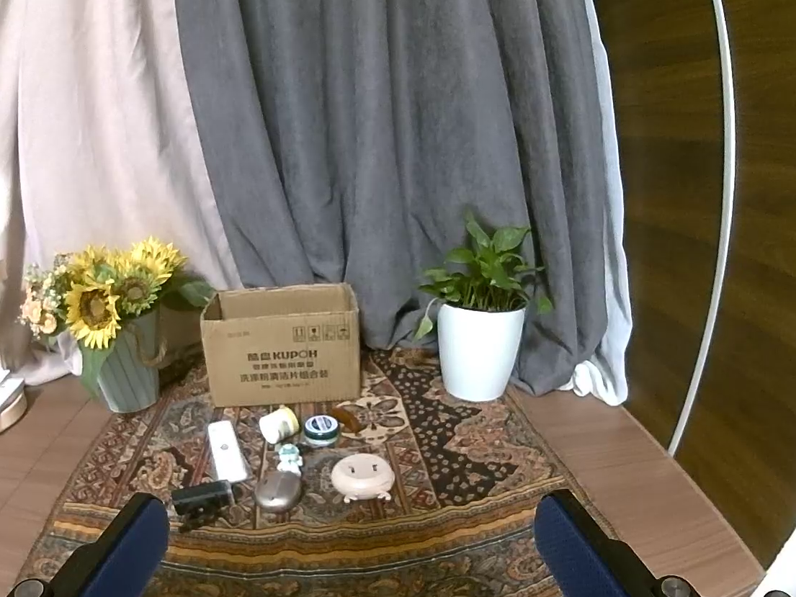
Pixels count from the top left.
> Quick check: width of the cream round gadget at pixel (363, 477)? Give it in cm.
6.9 centimeters.
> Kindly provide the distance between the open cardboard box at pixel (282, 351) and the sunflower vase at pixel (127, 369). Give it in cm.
24.5 centimeters.
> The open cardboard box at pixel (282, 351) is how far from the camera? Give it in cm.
63.0 centimeters.
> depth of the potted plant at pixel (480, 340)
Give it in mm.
611 millimeters.
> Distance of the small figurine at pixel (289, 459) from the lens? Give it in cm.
52.4 centimeters.
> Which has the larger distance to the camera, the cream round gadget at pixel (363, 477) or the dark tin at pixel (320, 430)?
The dark tin.
